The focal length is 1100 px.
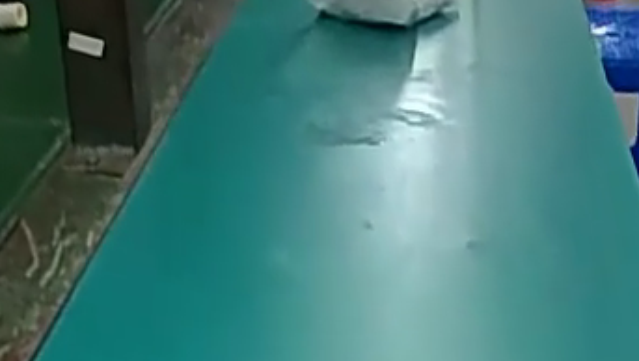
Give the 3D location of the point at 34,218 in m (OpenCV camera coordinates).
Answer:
(-0.152, 0.020, 0.606)

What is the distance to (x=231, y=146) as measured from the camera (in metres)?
0.652

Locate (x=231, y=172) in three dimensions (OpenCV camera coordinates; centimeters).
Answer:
(-4.9, -0.5, 62.9)

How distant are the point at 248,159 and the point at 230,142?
0.062 feet

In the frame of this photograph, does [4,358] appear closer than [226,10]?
Yes

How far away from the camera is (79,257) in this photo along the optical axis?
57.6 cm

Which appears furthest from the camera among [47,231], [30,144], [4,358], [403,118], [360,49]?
[360,49]

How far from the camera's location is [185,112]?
678 millimetres

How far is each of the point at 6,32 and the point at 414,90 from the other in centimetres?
33.2

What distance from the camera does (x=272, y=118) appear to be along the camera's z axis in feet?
2.330

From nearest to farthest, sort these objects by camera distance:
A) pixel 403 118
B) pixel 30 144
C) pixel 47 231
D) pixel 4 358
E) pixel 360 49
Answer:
pixel 4 358 < pixel 47 231 < pixel 30 144 < pixel 403 118 < pixel 360 49

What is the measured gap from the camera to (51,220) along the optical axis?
60.7 cm

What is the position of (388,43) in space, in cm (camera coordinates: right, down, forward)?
(5.5, -11.0, 88.1)

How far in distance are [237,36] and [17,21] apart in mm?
199

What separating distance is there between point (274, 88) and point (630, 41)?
1.073m

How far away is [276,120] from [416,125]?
0.096 metres

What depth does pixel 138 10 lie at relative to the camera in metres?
0.982

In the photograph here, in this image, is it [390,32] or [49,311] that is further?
[390,32]

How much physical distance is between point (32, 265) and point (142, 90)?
14.7cm

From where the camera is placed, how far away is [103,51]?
64.6 centimetres

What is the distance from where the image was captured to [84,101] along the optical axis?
67.0cm

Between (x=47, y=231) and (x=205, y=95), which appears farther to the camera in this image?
(x=205, y=95)

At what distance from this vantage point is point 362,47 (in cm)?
86.9
